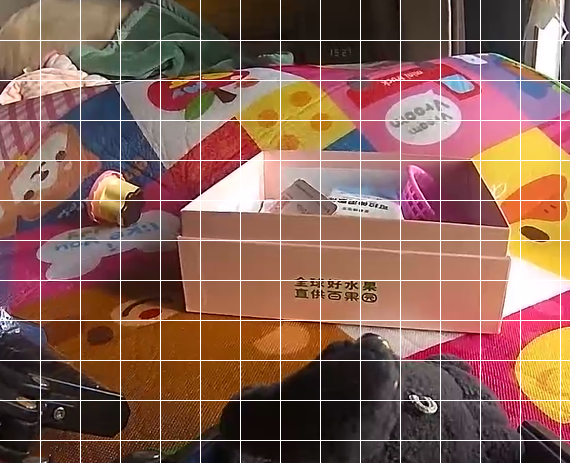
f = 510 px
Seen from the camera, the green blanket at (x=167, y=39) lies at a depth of 104.5 cm.
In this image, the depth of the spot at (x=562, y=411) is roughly 21.4 cm.
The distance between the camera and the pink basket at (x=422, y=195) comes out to 38.8 cm.
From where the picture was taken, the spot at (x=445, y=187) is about 43.9 cm away.
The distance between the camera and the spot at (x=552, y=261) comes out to 39.1 cm.
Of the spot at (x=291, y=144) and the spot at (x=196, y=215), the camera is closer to the spot at (x=196, y=215).
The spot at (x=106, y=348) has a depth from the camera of 29.3 cm.
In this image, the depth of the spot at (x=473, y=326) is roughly 28.5 cm.
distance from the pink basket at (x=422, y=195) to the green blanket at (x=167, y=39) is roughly 85.4 cm
